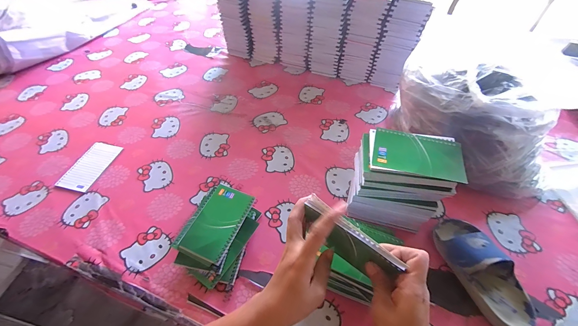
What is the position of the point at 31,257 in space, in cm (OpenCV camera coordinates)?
(-105.0, 38.5, 104.7)

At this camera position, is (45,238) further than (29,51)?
No

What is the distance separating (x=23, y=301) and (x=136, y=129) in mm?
1343

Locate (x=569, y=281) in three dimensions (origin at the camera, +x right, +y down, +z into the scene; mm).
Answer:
(457, 193, 418)

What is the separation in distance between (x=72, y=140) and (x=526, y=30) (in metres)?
2.066

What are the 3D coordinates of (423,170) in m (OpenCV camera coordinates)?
(0.195, 0.011, 0.372)

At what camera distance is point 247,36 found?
808 mm

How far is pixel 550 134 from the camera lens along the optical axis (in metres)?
0.629

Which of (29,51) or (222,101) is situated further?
(29,51)

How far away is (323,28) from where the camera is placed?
0.703 metres

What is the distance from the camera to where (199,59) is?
879 millimetres

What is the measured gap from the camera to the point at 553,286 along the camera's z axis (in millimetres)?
416

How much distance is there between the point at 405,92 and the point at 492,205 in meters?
0.284

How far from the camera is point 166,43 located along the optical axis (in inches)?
37.12

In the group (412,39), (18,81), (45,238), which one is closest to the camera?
(45,238)

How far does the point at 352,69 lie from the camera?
76.2 centimetres

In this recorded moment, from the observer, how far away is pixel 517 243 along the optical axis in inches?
18.19

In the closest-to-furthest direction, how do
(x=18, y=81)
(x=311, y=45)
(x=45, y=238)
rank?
(x=45, y=238) < (x=311, y=45) < (x=18, y=81)

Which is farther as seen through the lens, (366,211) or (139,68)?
(139,68)

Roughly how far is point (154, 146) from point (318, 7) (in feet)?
1.803

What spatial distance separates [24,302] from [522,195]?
2.034 m

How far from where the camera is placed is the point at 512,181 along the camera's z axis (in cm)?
48.7

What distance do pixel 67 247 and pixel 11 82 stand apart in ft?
2.337
